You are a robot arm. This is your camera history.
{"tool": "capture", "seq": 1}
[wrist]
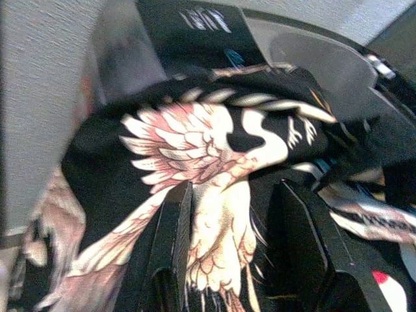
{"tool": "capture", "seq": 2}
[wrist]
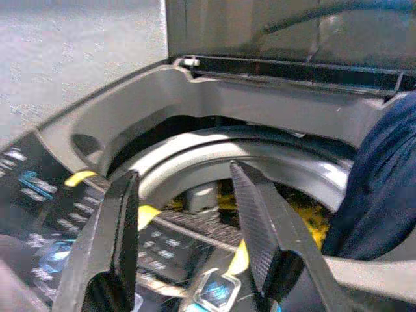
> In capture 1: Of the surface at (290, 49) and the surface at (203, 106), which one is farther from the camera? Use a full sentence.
Of the surface at (203, 106) and the surface at (290, 49), the camera is farther from the surface at (290, 49).
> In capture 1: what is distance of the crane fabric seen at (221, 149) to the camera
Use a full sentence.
The range from the camera to the crane fabric seen at (221, 149) is 115mm.
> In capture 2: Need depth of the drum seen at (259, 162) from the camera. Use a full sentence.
The drum seen at (259, 162) lies at roughly 502mm from the camera.
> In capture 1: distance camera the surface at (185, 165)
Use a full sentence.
The surface at (185, 165) is at a depth of 117mm.
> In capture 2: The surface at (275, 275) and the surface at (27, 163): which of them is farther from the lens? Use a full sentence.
Of the surface at (275, 275) and the surface at (27, 163), the one sitting further away is the surface at (27, 163).
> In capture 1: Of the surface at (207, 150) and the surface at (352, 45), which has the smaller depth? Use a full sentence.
Of the surface at (207, 150) and the surface at (352, 45), the one in front from the camera's view is the surface at (207, 150).
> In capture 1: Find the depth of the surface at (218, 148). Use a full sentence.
From where the picture was taken, the surface at (218, 148) is about 116mm away.
